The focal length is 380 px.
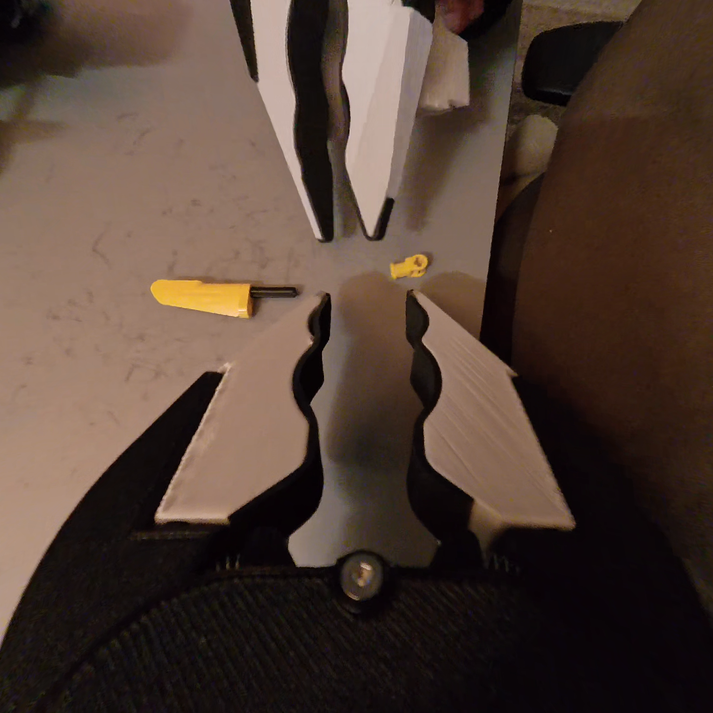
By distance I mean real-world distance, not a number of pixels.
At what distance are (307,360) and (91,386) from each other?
0.117m

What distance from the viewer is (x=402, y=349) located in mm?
161

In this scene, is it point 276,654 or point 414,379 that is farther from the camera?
point 414,379

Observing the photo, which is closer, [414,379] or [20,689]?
[20,689]

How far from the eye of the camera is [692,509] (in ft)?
0.299

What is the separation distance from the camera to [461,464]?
0.073 metres

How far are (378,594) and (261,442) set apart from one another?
3.7cm

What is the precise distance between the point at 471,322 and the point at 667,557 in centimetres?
11.4

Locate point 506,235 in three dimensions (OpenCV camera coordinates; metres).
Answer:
(0.072, -0.059, 0.176)

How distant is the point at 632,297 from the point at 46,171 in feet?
0.865

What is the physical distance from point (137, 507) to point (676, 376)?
129 mm

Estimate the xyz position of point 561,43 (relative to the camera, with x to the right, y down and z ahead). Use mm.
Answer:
(175, -268, 303)

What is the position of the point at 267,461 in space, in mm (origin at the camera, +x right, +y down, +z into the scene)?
(-17, 20, 75)

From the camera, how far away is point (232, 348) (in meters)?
0.164

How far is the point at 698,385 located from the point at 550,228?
0.084m

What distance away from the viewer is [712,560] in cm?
8.7

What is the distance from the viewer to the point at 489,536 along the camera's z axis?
64 millimetres

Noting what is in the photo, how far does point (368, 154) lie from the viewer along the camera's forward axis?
4.68 inches

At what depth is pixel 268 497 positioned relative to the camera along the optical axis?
68 mm

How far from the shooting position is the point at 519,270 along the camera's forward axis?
0.537 ft
